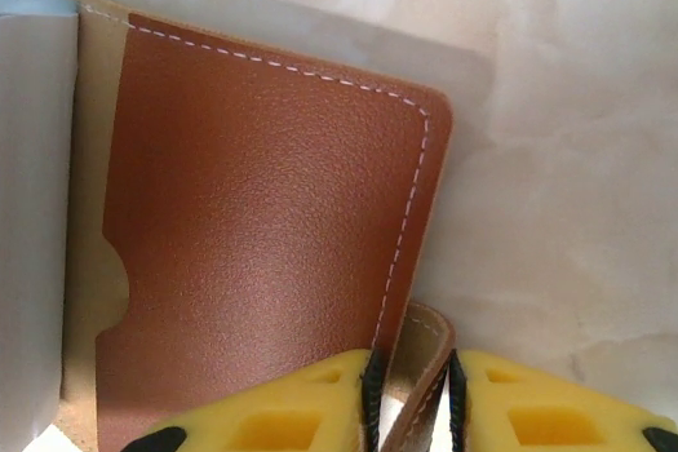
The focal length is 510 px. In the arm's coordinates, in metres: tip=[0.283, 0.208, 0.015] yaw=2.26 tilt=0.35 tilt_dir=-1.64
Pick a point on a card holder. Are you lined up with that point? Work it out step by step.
Card holder: pixel (255, 182)
Spot straight below the gripper: (415, 374)
Offset right in the image ≈ -0.034 m
Offset up in the image ≈ 0.033 m
Image right, in the arm's axes = (cos(yaw), sin(yaw)) = (cos(2.26), sin(2.26)) = (-0.636, 0.772)
Image up, in the arm's axes = (-sin(yaw), cos(yaw)) = (-0.772, -0.636)
Move = offset right × image right + offset up × image up = -0.034 × (-0.636, 0.772) + 0.033 × (-0.772, -0.636) = (-0.004, -0.047) m
New position = tip + move = (0.283, 0.208) + (-0.004, -0.047) = (0.279, 0.161) m
Length of the move = √((-0.004)² + (-0.047)²) = 0.047 m
Lined up (within 0.02 m)? 0.047 ≥ 0.02, so no
